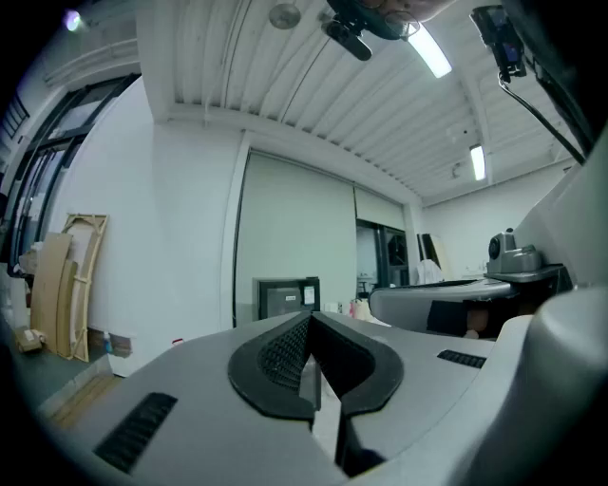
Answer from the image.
- in the picture how much farther away the point at (313,163) is than the point at (206,313)
Use feet. Round it. Format: JSON
- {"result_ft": 3}
- Guess how far the point at (373,149) is from the lens. Use feet. Round it. Format: JSON
- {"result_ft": 7}
- Which of the point at (254,184) or the point at (354,183) is the shorter distance from the camera? Format: JSON
- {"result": "point at (254,184)"}
- What's the depth of the point at (431,213) in this frame in feet? Round it. Format: JSON
- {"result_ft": 11}
- How far into the scene is the point at (382,196), counting from the camera in feet? Round it. Format: JSON
- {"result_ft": 9}
- If you measured straight from the point at (206,313) to the point at (373,149) with a ruler, what would you get in feet? Round it. Format: JSON
- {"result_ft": 10}
